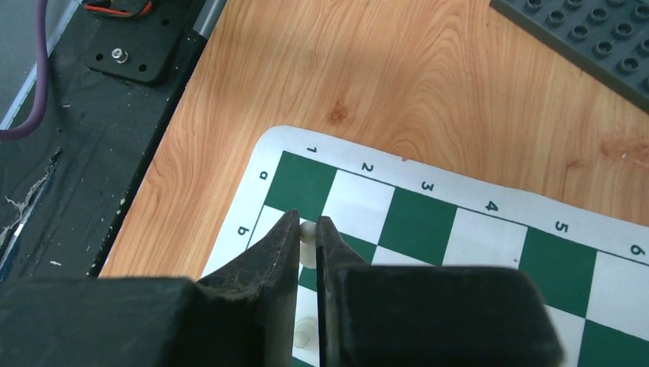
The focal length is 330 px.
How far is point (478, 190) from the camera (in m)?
0.190
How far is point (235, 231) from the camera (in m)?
0.206
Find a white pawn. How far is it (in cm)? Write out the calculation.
Location: (304, 336)
Edges: (305, 317), (305, 347)
Apparent span = 347 - 317 = 30 px
True span ~ 1.6 cm
Depth = focal length * true span / apparent span = 330 * 1.6 / 30 = 17.6 cm
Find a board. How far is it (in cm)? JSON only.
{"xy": [418, 215], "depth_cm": 19.1}
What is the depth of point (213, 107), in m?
0.232
